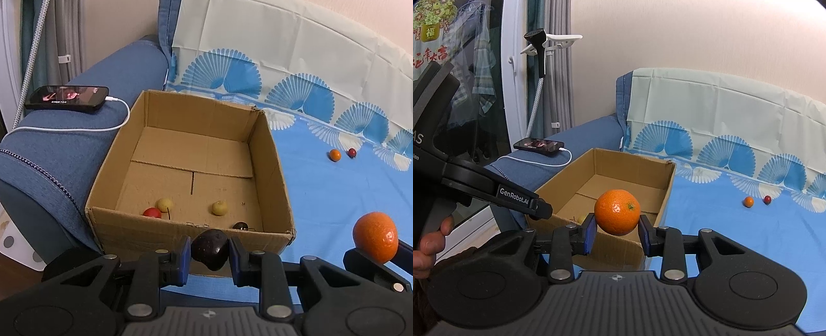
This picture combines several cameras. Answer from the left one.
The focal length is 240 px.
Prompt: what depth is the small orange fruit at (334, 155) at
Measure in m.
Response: Around 0.657 metres

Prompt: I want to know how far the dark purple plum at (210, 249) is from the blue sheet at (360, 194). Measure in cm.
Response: Around 63.1 centimetres

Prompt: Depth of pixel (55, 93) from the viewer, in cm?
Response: Around 36.8 centimetres

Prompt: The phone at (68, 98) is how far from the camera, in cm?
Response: Around 36.3 centimetres

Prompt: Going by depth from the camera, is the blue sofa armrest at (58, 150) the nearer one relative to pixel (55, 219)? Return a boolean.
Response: False

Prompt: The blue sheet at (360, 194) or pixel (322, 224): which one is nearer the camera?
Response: Pixel (322, 224)

